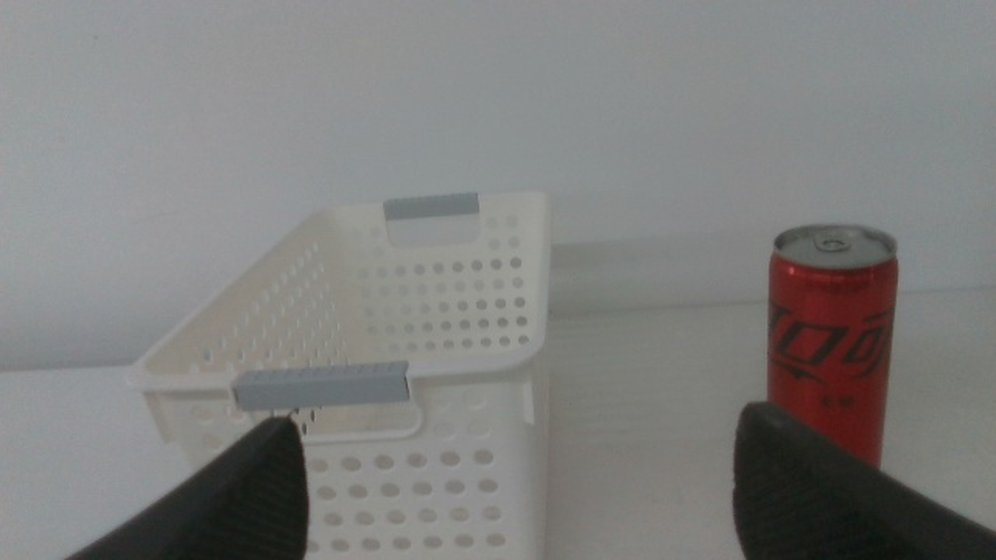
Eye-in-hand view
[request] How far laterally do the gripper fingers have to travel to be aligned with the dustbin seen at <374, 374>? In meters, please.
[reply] It's 0.054m left.
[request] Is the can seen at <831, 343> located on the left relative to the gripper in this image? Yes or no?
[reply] no
